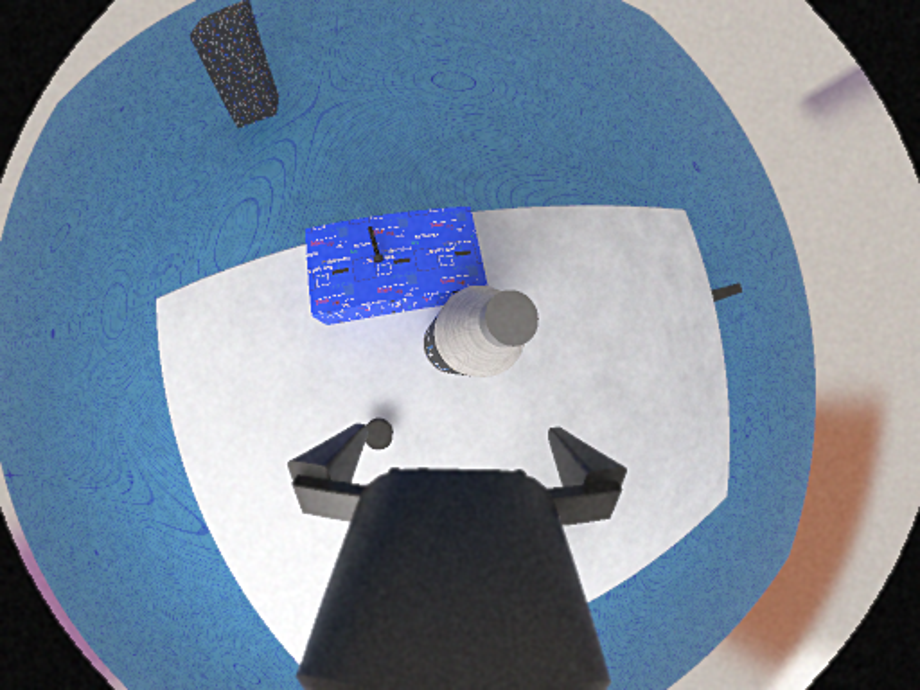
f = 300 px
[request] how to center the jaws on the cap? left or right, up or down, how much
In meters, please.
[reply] Shift it 0.082 m to the left and 0.095 m down.
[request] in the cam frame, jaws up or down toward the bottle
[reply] Up in the wrist-cam view.
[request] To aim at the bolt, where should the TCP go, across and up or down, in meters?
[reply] 0.077 m to the left and 0.090 m up to line up with the bolt.
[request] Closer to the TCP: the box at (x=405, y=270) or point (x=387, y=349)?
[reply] The box is closer.
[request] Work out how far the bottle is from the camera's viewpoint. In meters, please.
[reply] It's 0.183 m away.
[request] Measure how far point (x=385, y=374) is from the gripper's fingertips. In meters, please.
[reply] About 0.206 m from point (x=385, y=374).
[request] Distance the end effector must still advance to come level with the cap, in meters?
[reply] About 0.144 m along the axis.
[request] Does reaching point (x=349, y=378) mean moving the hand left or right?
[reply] Hmm, left.
